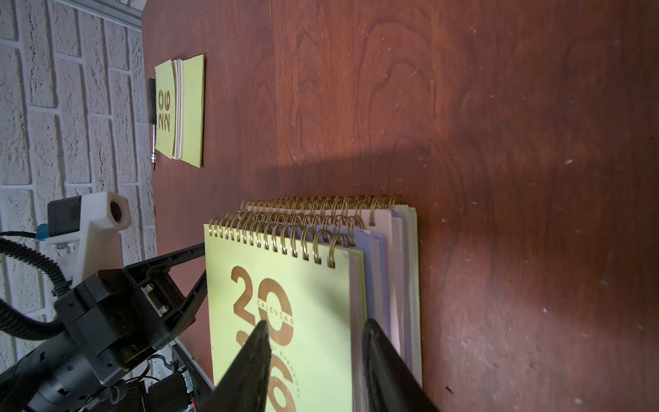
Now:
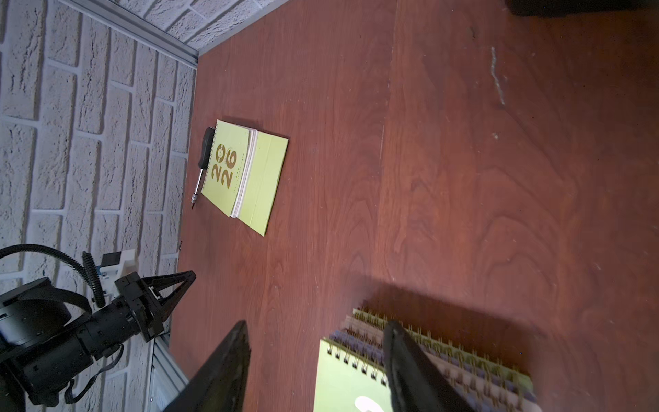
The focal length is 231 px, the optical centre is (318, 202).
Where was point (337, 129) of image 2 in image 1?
[236, 17]
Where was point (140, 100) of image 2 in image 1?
[92, 71]
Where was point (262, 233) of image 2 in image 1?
[199, 165]
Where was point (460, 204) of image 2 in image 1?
[338, 35]
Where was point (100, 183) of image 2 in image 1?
[65, 157]
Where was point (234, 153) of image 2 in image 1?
[168, 93]
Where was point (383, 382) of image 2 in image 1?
[250, 241]
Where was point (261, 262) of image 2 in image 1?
[201, 194]
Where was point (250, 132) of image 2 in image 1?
[174, 62]
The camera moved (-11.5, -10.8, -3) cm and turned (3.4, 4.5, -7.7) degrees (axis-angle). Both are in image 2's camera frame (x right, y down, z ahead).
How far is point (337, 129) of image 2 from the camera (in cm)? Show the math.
Match in image 1: (236, 17)
Lens distortion: small, but non-square pixels can throw off triangulation
Depth by eye ≈ 30.3 cm
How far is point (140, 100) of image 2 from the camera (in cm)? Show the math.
Match in image 1: (92, 71)
Lens distortion: small, but non-square pixels can throw off triangulation
Depth by eye ≈ 57.5 cm
